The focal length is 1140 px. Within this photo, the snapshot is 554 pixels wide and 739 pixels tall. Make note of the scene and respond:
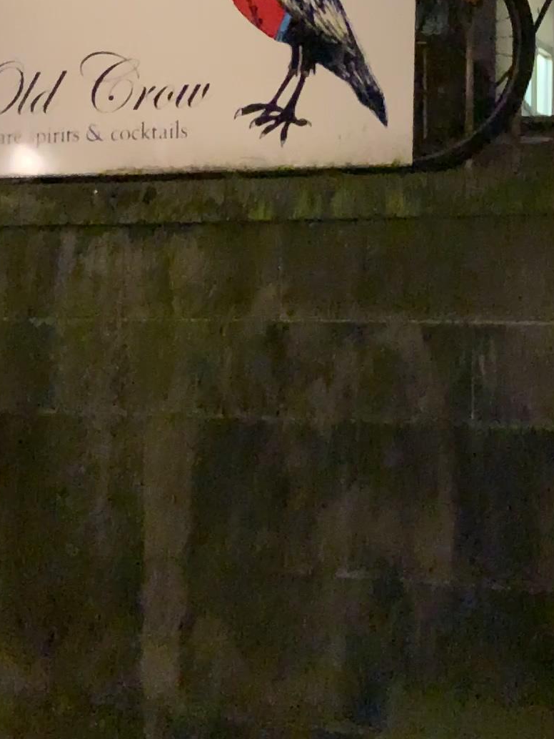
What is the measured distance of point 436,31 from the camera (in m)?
2.73

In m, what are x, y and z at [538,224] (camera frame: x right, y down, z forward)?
(0.57, -0.31, 2.45)

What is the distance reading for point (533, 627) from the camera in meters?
2.52

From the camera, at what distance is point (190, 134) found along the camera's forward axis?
9.08ft

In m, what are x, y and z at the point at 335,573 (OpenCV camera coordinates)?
(0.14, 0.47, 2.68)

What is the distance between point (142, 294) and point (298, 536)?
688 mm

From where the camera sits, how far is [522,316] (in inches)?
97.6

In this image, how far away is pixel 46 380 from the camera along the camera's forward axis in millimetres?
2887

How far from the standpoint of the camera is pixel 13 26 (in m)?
2.92

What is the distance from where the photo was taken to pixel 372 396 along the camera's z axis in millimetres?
2610

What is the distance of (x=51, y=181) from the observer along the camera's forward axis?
2860 mm

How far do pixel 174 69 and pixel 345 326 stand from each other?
78cm

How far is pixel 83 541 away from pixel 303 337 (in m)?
0.77

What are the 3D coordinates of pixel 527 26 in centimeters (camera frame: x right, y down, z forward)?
(62, -84, 273)

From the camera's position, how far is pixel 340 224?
261 cm

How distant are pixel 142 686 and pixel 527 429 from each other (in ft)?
3.75

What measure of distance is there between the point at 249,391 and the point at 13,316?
2.14 feet
